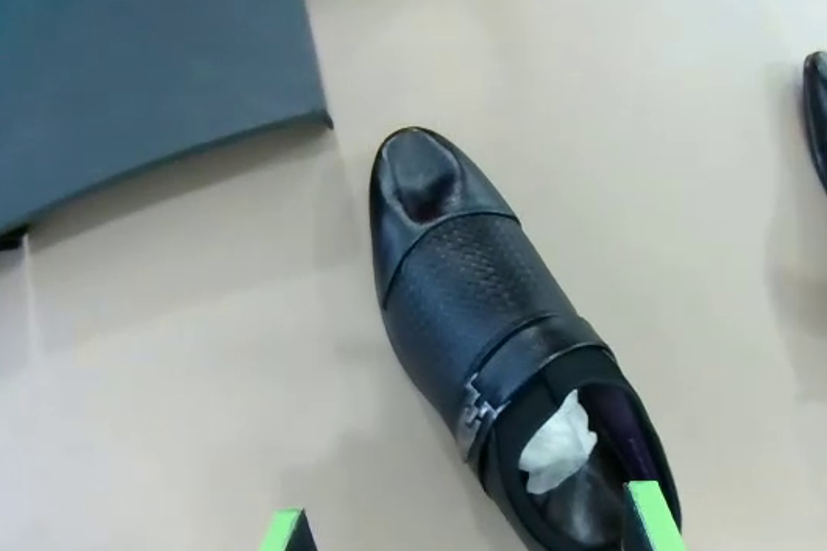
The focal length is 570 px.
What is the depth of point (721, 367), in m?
0.347
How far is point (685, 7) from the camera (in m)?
0.368
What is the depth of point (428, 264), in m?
0.281
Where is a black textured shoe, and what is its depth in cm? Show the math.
Pixel: (487, 334)
Edges: (438, 412), (579, 316)
Span in pixels = sqrt((579 - 438)**2 + (412 - 316)**2) = 171 px
Actual span ~ 8.2 cm
Depth = focal length * actual span / span in pixels = 570 * 8.2 / 171 = 27.3 cm
